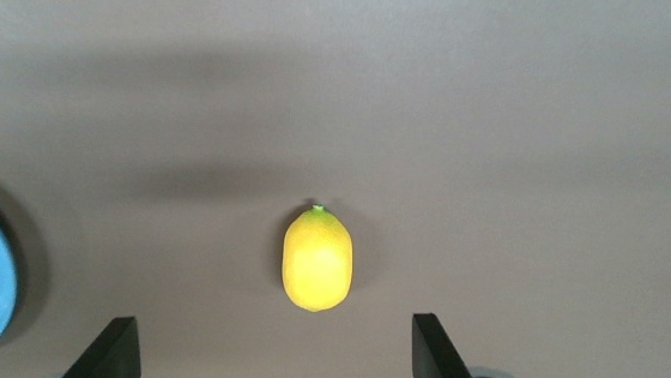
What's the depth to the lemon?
roughly 36.8 cm
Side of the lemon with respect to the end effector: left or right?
right
